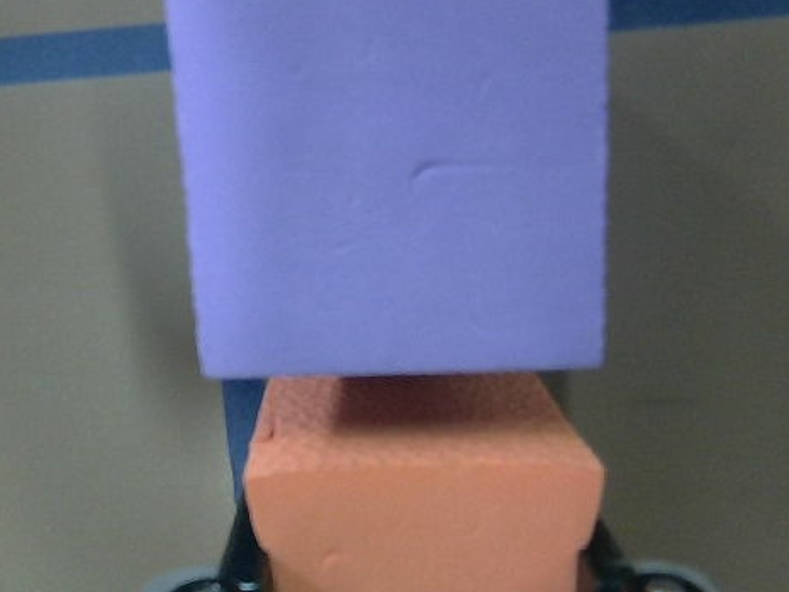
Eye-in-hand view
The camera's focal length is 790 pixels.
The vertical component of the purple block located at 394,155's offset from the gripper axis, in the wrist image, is 7.2 centimetres up.
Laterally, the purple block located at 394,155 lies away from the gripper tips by 0.5 centimetres left.
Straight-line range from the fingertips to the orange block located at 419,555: 2.7 centimetres.
